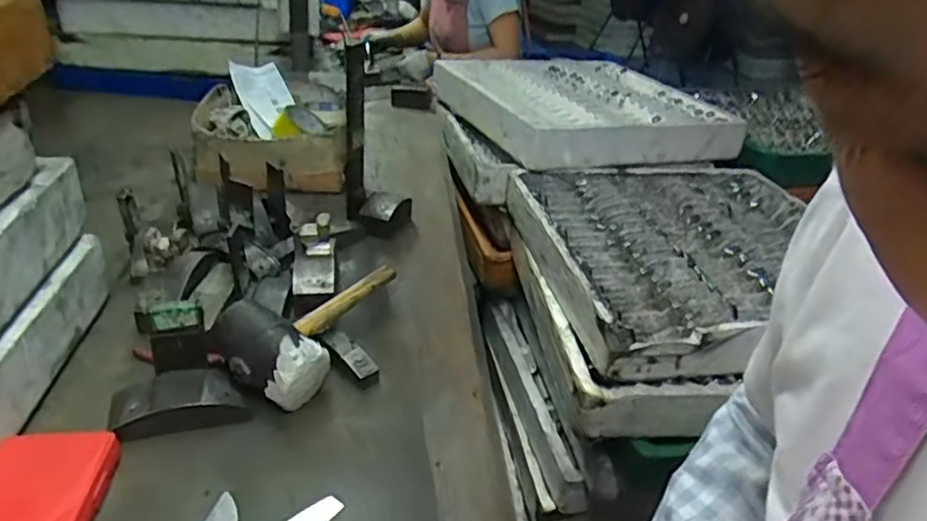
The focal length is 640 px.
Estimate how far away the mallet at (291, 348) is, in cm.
72.7
